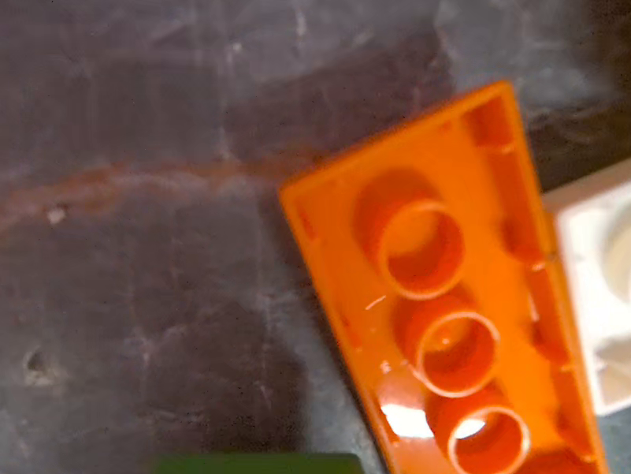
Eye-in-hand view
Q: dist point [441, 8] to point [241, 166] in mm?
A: roughly 35mm
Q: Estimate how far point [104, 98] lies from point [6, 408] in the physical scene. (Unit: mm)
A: Looks like 51mm.
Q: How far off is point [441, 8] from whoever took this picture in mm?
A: 84mm or so.
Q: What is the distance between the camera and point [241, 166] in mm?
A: Estimated at 83mm.
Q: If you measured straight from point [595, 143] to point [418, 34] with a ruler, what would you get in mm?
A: Roughly 33mm.
